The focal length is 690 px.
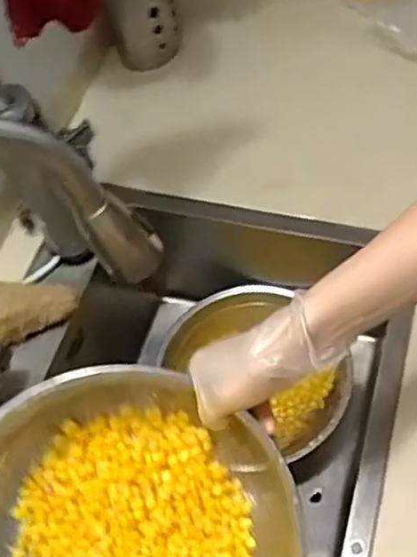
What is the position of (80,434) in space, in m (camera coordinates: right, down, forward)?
(-0.107, 0.134, 0.604)

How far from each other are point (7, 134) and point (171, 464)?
0.304 m

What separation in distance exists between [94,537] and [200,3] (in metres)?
0.727

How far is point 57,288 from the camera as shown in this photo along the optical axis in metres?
0.794

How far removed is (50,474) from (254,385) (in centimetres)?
21.0

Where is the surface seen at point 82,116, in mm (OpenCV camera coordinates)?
(-162, -212, 945)

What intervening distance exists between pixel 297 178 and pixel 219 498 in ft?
1.413

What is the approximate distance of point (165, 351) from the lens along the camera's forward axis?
91.3 centimetres

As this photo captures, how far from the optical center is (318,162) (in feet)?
2.892

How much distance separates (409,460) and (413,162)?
40.6 centimetres

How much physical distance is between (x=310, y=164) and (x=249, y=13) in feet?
0.914

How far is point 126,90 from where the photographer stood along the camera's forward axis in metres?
0.949

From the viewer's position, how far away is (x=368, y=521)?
0.633 metres

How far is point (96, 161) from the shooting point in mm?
893

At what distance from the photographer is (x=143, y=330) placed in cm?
102.2

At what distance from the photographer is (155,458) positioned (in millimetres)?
604

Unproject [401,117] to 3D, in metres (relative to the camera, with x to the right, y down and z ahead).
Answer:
(0.261, -0.216, 0.902)

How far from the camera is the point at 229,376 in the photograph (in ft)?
1.673
